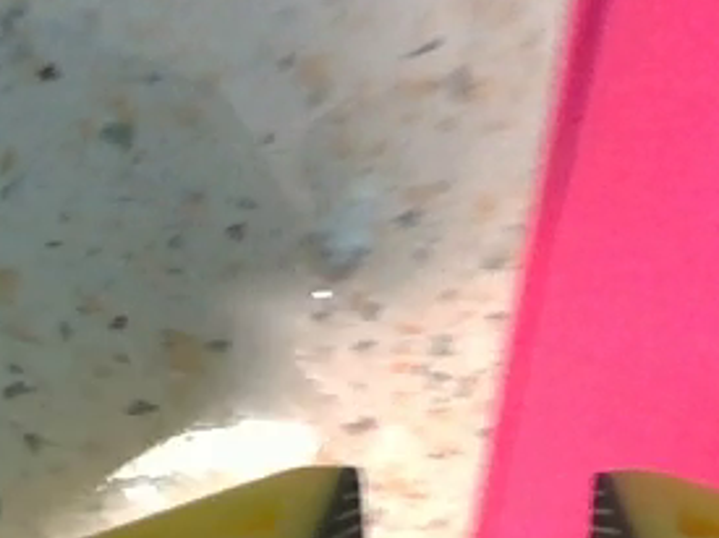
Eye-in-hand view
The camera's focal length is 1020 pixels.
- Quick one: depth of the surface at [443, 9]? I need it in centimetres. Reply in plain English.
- The depth of the surface at [443, 9] is 9.8 cm.
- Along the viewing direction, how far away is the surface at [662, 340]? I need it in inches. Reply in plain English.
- In this image, the depth of the surface at [662, 340] is roughly 5.4 in.
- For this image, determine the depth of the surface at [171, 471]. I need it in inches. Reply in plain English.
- The camera is separated from the surface at [171, 471] by 4.1 in.
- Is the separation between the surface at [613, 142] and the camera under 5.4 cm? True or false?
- false
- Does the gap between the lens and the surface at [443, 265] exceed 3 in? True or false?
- true
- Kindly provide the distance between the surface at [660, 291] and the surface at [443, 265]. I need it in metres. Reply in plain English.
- The straight-line distance between the surface at [660, 291] and the surface at [443, 265] is 0.038 m.
